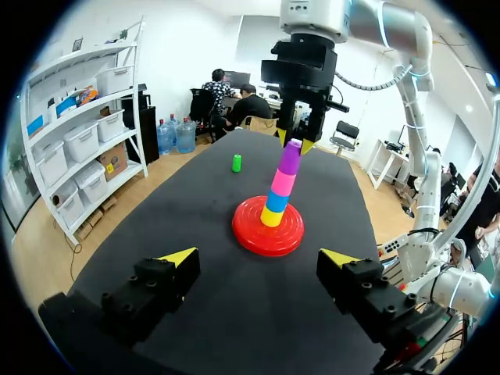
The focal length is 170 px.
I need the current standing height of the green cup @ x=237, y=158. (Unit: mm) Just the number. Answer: 54
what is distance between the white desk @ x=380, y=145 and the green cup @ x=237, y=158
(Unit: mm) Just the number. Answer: 2725
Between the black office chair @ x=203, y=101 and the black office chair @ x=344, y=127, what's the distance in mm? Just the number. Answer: 2039
